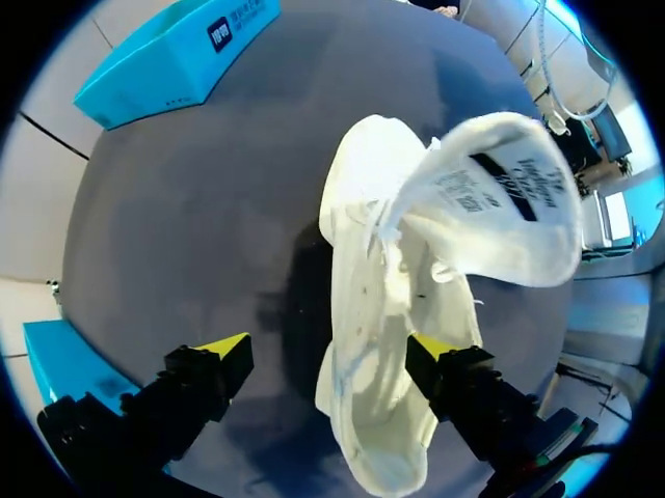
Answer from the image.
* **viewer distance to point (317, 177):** 20.7 centimetres.
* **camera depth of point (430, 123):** 22.1 centimetres.
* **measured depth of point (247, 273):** 19.5 centimetres.
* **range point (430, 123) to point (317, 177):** 16.7 centimetres.
